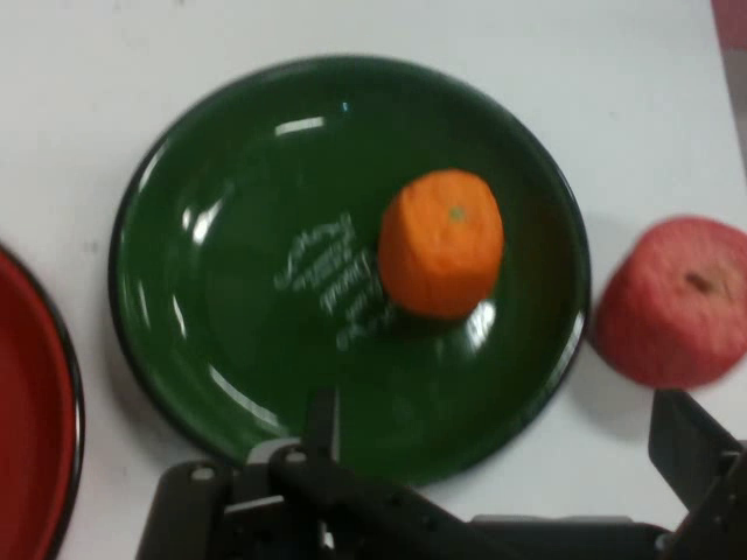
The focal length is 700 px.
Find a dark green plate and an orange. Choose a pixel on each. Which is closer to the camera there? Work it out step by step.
Dark green plate: pixel (210, 233), depth ≈ 35.0 cm
Orange: pixel (441, 243), depth ≈ 31.3 cm
Depths: 31.3 < 35.0
Answer: orange
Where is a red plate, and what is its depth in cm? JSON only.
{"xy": [29, 408], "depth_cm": 30.9}
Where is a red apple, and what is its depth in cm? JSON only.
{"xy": [677, 301], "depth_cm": 29.9}
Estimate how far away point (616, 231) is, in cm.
37.2
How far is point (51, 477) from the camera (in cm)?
29.2
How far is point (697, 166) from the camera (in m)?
0.390
